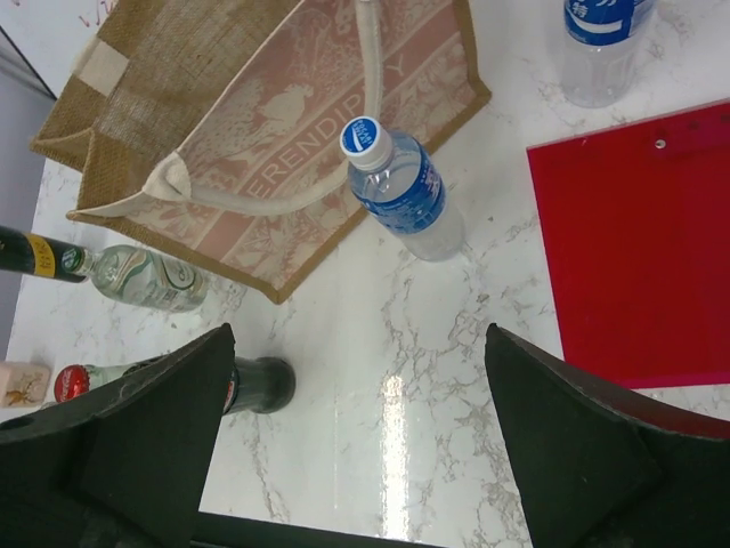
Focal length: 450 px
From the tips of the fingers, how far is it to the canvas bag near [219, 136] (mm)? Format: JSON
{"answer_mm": 222}

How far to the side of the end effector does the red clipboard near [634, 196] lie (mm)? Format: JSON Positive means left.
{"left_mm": -252}

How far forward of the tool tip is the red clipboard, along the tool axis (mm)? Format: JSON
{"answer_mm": 234}

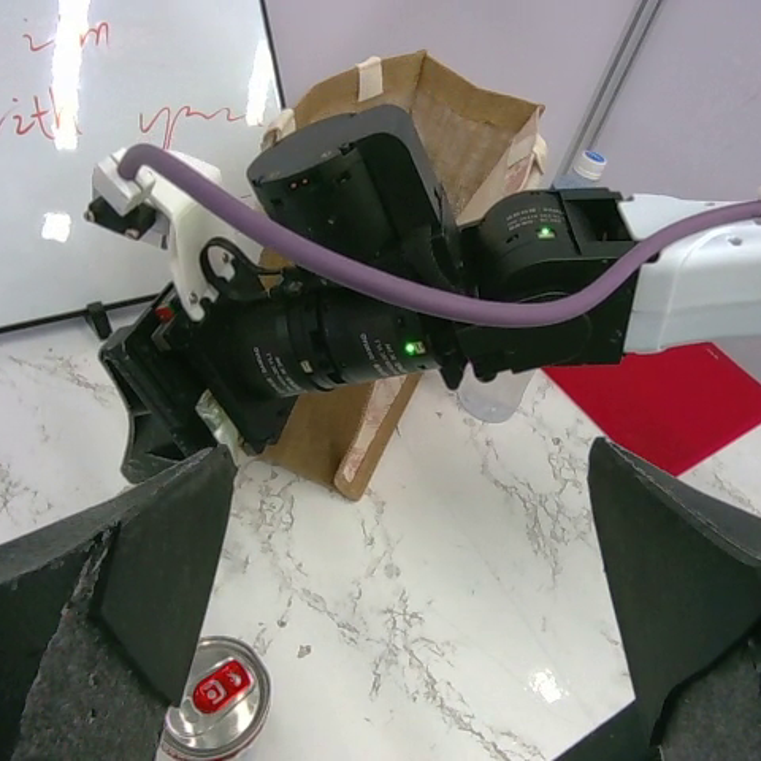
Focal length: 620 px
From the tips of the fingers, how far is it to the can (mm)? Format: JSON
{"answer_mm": 190}

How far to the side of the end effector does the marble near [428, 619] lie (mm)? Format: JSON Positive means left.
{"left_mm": -12}

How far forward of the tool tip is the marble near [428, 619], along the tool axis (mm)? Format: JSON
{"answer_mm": 81}

